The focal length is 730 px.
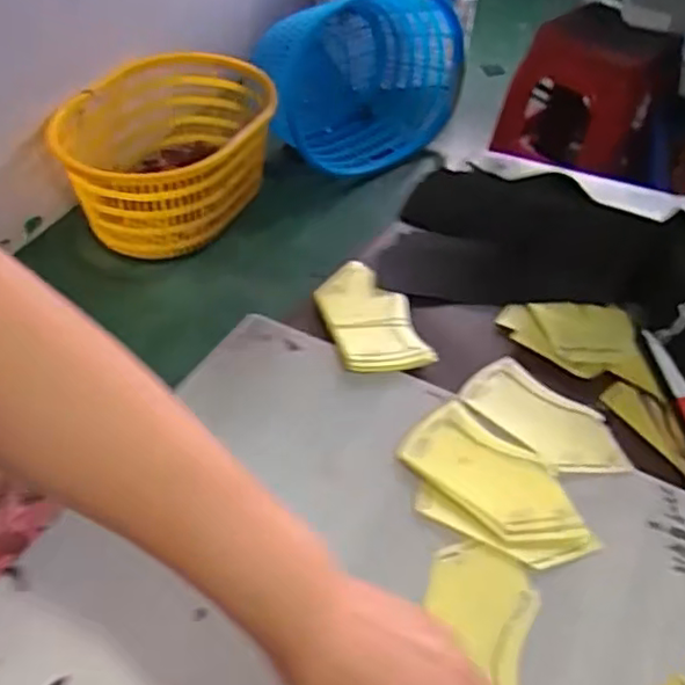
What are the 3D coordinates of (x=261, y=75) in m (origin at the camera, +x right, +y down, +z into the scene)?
(-0.227, -0.745, 2.057)

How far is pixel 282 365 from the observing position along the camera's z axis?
656mm

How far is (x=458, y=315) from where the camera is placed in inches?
28.03

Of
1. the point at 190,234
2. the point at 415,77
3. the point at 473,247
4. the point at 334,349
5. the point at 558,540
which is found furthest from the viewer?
the point at 415,77

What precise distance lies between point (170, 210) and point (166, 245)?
12.0 centimetres

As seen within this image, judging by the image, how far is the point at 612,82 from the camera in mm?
1887

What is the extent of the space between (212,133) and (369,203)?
528 mm

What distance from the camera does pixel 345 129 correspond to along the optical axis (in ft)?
7.398

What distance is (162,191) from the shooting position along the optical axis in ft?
5.646

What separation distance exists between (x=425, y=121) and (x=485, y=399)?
6.022ft

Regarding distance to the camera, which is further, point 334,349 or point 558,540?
point 334,349

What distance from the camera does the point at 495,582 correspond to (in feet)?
1.690

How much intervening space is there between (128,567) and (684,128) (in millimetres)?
1929

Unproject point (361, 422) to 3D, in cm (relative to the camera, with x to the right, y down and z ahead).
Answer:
(1.5, 6.6, 60.9)

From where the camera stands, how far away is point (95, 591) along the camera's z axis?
19.62 inches

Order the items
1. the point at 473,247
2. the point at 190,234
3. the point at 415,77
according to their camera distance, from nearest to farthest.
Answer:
the point at 473,247, the point at 190,234, the point at 415,77

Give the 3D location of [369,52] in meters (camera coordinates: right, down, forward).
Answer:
(0.086, -0.935, 2.375)

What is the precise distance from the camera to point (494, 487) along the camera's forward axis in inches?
22.23

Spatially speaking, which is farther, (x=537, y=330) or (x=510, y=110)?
(x=510, y=110)

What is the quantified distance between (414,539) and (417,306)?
0.833ft

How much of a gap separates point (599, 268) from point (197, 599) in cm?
47.8

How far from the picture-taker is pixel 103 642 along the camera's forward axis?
47.8cm

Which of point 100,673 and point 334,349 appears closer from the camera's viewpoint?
point 100,673
